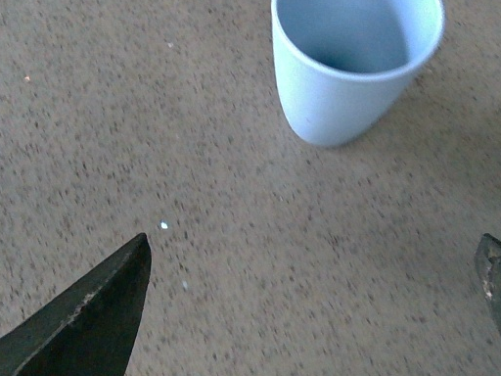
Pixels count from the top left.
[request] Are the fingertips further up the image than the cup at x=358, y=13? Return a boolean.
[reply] false
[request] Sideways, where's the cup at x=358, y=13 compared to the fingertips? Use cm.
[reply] right 4.0 cm
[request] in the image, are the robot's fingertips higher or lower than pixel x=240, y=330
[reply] higher
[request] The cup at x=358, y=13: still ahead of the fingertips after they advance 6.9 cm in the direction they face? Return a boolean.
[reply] true
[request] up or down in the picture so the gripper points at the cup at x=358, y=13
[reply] up
